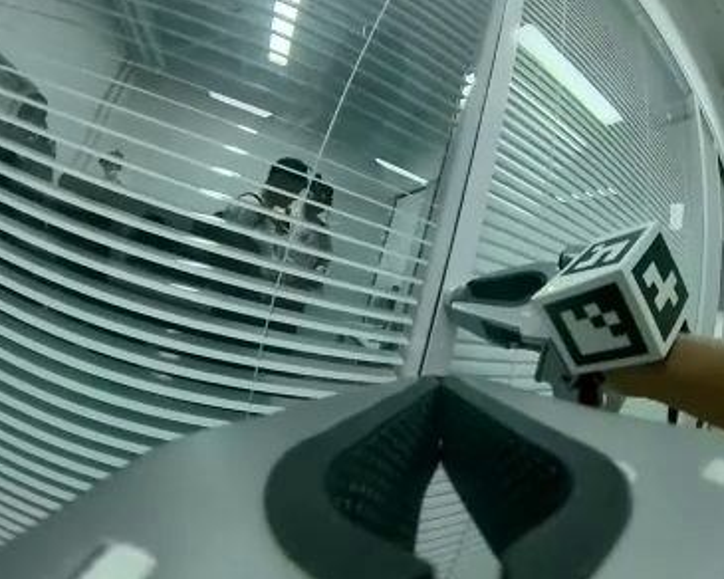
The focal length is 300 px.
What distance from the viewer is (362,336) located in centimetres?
31.4

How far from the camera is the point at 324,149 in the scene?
0.934 ft

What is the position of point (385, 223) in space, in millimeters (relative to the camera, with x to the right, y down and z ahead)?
(24, -71, 316)

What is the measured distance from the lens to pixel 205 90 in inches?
9.42

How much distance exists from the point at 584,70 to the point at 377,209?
0.56m

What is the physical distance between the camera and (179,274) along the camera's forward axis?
0.26 m

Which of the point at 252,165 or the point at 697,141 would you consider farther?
the point at 697,141

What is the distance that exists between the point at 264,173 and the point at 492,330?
0.828 feet

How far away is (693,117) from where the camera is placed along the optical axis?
638 mm

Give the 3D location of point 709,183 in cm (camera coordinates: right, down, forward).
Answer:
(152.9, -41.8, 70.8)

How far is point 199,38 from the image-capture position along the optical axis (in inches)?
9.06

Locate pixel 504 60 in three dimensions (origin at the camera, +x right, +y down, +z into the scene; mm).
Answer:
(179, -309, 297)

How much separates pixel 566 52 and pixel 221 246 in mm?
662

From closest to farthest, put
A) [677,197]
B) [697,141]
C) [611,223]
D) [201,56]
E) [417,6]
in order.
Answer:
[201,56] < [417,6] < [611,223] < [677,197] < [697,141]

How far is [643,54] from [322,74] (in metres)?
1.07

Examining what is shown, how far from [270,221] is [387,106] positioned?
0.18 meters

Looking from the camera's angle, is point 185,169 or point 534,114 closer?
point 185,169

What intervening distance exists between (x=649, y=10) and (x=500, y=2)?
1013 mm

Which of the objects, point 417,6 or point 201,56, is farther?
point 417,6

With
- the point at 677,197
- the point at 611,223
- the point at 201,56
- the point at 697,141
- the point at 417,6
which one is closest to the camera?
the point at 201,56

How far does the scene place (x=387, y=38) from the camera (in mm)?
281

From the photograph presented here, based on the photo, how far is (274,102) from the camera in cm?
26.2

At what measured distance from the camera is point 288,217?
278mm
